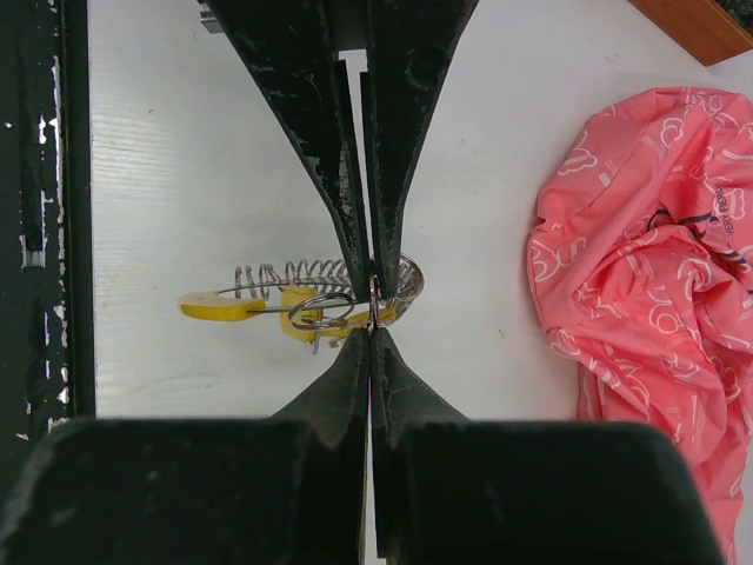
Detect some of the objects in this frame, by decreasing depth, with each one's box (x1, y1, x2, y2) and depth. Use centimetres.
- brown wooden box: [628, 0, 753, 66]; 46.8 cm
- pink patterned cloth: [528, 88, 753, 564]; 41.2 cm

